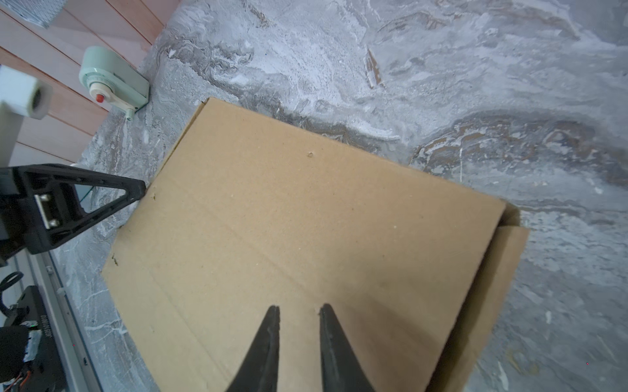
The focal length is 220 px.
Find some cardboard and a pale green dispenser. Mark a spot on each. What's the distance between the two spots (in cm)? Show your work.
Cardboard: at (273, 217), depth ≈ 16.0 cm
Pale green dispenser: at (116, 85), depth ≈ 36.1 cm
Gap across the image ≈ 33.4 cm
Depth gap = 36.1 - 16.0 = 20.1 cm
Straight-line distance = √(gap across the image² + depth gap²) = √(33.4² + 20.1²) = 39.0 cm
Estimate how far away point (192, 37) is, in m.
0.420
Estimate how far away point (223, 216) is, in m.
0.178
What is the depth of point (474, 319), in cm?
10.2
